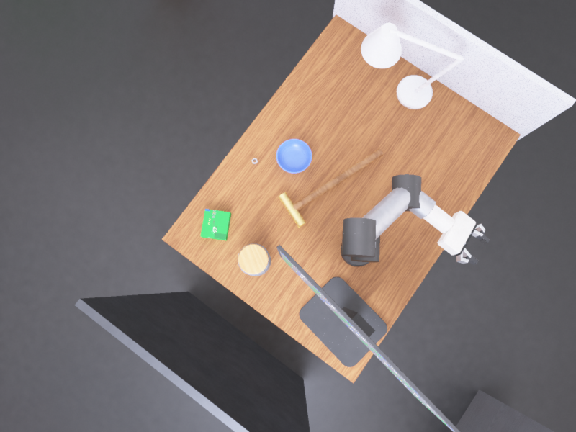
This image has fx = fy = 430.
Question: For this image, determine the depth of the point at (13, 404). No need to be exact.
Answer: Looking through the camera, the point at (13, 404) is about 211cm away.

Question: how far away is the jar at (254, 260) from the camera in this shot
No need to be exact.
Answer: The distance from the camera to the jar at (254, 260) comes out to 118cm.

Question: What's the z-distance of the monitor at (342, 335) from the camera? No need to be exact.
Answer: The camera is separated from the monitor at (342, 335) by 124cm.

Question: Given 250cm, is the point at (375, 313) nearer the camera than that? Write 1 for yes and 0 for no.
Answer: 1

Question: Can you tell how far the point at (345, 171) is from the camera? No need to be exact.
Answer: The range from the camera to the point at (345, 171) is 130cm.

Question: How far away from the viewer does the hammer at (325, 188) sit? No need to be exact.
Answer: The range from the camera to the hammer at (325, 188) is 129cm.

